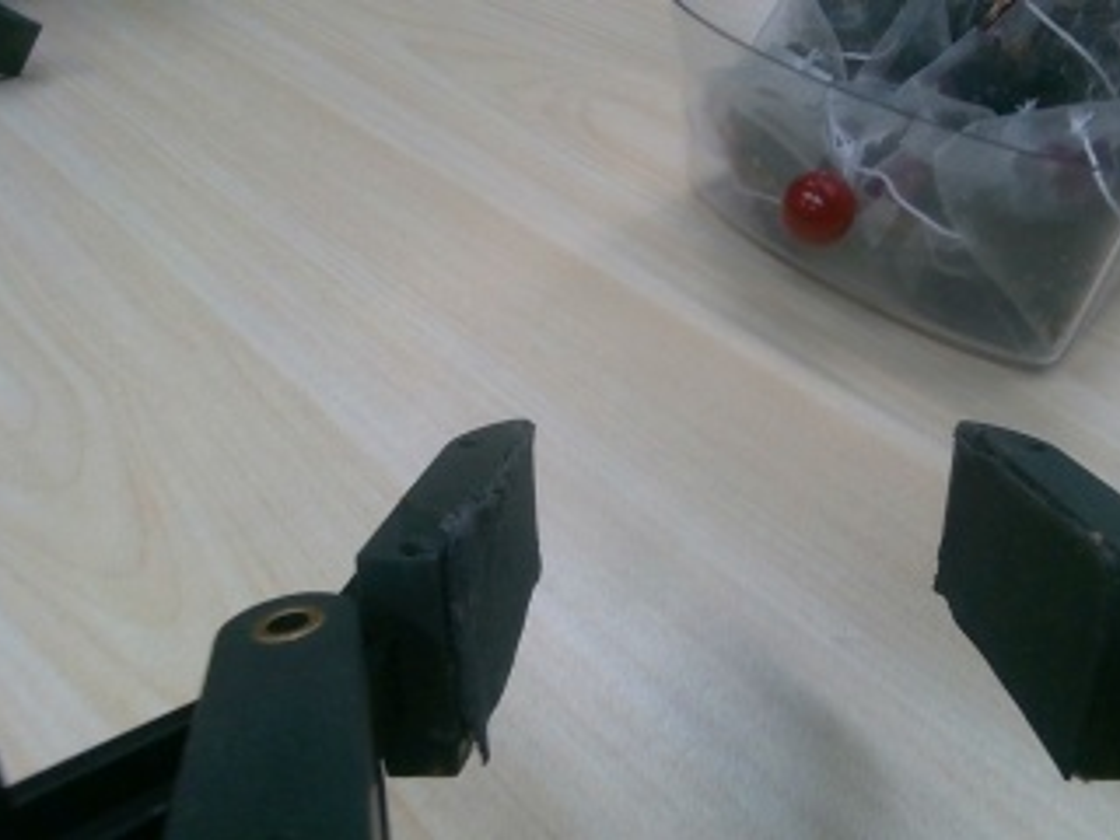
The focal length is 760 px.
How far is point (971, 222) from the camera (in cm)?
16.3
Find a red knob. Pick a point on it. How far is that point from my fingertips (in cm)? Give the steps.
Where the fingertips would meet: at (730, 464), depth ≈ 11.2 cm
Red knob: at (820, 204), depth ≈ 17.2 cm
Forward = object depth − fingertip depth = 17.2 − 11.2 = 6.0 cm
Right of the fingertips ≈ 2.5 cm
Down from the fingertips ≈ -5.5 cm
Distance = √(forward² + right² + down²) = √(6.0² + 2.5² + (-5.5)²) = 8.5 cm
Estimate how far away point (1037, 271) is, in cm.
16.3
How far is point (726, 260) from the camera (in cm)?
21.4
